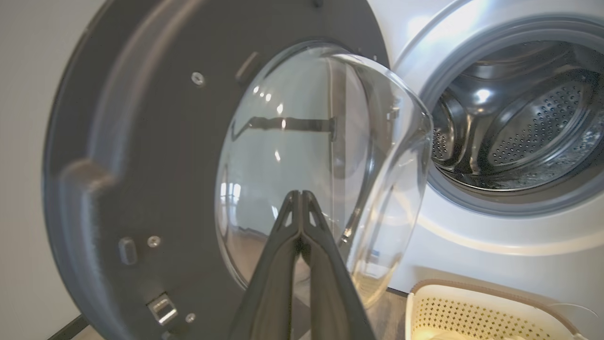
Question: Distance of the point at column 518, row 323 from the lens in meters?
Answer: 0.458 m

Question: Give me the depth of the point at column 511, row 296. (in meters)
Answer: 0.474 m

Question: Based on this photo, what's the distance between the point at column 511, row 296 and the point at column 518, row 323 in meters?
Answer: 0.052 m

Question: For this image, is the camera closer to the point at column 496, row 15 or not, when compared with the point at column 538, row 246? Yes or no?
Answer: yes

